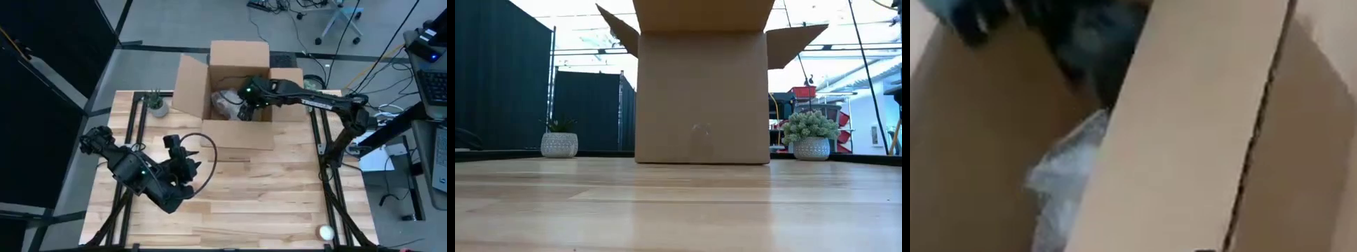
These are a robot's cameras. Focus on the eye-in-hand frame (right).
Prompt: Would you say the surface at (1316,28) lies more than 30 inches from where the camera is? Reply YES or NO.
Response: NO

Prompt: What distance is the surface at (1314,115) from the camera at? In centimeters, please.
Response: 45.7 centimeters

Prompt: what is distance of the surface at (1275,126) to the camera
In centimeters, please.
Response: 40.9 centimeters

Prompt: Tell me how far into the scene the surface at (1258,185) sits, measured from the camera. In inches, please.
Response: 15.4 inches

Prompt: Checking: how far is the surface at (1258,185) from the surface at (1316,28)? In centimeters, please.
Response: 28.8 centimeters

